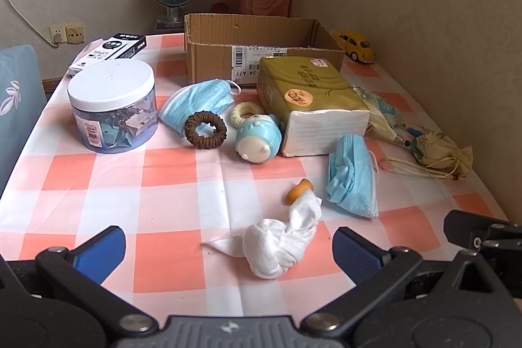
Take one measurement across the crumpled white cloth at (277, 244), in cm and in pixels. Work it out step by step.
True size ≈ 4.3 cm
Opposite edges: (261, 219), (291, 267)
Size in the image = √((291 − 261)² + (267 − 219)²) = 57 px
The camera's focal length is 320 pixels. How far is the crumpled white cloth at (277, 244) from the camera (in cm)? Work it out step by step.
Distance = focal length × true size / size in the image = 320 × 4.3 / 57 = 24.1 cm
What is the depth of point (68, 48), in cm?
131.9
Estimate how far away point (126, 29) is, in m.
1.32
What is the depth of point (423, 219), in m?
0.27
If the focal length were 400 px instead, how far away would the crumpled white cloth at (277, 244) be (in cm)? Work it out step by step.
Distance = focal length × true size / size in the image = 400 × 4.3 / 57 = 30.2 cm
